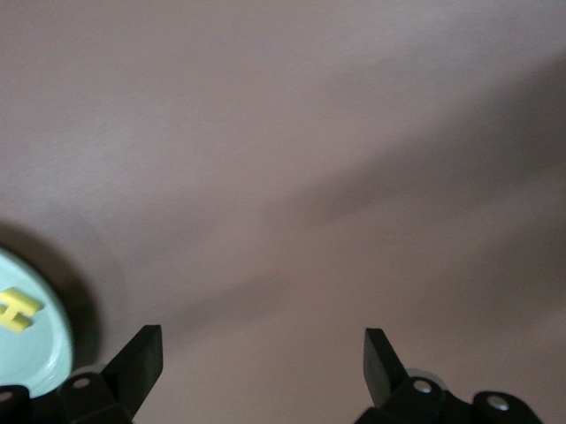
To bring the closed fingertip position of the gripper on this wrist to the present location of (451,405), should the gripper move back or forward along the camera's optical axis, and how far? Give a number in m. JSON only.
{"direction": "back", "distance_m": 0.062}

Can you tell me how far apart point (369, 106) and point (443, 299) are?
0.611 feet

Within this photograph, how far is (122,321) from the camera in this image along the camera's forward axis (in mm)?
310

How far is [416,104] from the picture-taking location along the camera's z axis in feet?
0.873

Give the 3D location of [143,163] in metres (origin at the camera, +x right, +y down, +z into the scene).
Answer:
(-0.113, -0.042, 0.273)

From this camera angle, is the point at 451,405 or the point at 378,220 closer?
the point at 451,405

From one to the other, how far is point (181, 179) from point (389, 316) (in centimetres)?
22.1

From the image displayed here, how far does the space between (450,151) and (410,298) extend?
0.438ft

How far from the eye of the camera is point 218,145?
270 millimetres

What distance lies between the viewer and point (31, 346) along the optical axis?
1.004 feet

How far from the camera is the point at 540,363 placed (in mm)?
335

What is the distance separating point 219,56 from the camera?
0.253 m

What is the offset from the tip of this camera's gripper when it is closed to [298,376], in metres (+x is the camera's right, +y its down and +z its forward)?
(0.023, 0.094, 0.167)

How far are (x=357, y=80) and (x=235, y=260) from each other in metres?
0.176

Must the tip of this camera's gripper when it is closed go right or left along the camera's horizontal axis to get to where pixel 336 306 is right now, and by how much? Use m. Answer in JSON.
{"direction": "right", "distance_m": 0.056}

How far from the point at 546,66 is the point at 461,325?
229 millimetres

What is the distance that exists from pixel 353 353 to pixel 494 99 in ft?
0.825

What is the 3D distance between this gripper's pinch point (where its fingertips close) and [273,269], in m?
0.137

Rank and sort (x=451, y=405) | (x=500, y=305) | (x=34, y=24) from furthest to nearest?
(x=500, y=305) > (x=34, y=24) > (x=451, y=405)

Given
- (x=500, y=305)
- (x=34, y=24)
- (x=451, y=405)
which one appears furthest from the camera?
(x=500, y=305)

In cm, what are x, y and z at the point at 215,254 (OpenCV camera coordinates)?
(-6.1, 3.3, 29.5)

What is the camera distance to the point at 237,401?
0.338 m

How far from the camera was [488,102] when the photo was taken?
0.876 ft

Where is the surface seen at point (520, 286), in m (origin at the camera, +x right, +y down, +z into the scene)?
(0.215, 0.065, 0.311)

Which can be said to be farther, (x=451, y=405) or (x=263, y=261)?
(x=263, y=261)

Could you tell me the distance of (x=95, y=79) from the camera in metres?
0.255

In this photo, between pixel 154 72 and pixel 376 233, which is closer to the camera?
pixel 154 72
